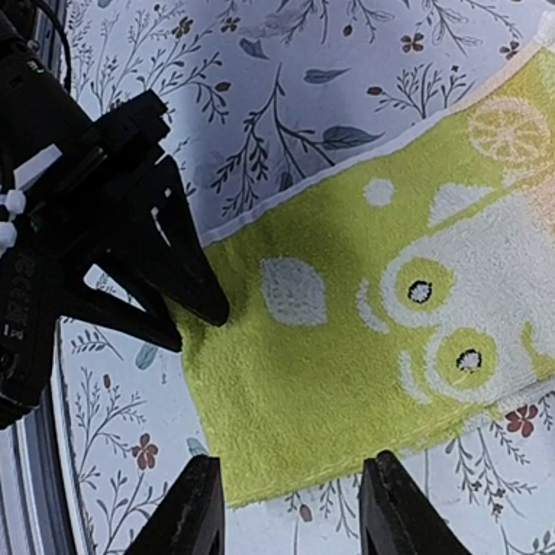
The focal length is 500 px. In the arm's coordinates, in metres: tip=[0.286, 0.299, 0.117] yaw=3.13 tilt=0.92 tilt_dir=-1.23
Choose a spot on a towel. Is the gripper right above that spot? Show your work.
Towel: pixel (467, 267)
Where the gripper would land: (401, 443)
Offset right in the image ≈ 0.035 m
Offset up in the image ≈ 0.067 m
Image right, in the arm's axes = (cos(yaw), sin(yaw)) = (cos(3.13), sin(3.13)) = (-1.000, 0.012)
Image up, in the arm's axes = (-sin(yaw), cos(yaw)) = (-0.012, -1.000)
Move = offset right * image right + offset up * image up = 0.035 * (-1.000, 0.012) + 0.067 * (-0.012, -1.000) = (-0.036, -0.067) m
Target = tip + move = (0.286, 0.299) + (-0.036, -0.067) = (0.250, 0.232) m
Length of the move = sqrt((-0.036)^2 + (-0.067)^2) = 0.076 m
Lined up (within 0.02 m)? 0.076 >= 0.02, so no
